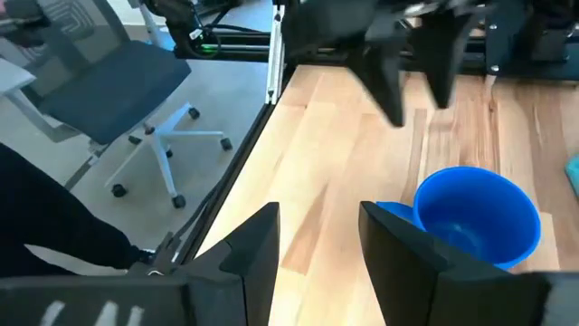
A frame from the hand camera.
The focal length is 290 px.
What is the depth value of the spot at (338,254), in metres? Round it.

0.32m, roughly.

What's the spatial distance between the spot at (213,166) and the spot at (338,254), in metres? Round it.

It's about 1.34m.

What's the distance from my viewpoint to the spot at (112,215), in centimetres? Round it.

About 147cm from the camera.

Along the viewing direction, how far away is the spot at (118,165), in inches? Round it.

67in, roughly.

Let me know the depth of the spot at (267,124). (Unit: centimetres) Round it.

That's 46cm.

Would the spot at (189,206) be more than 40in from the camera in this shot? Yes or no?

Yes

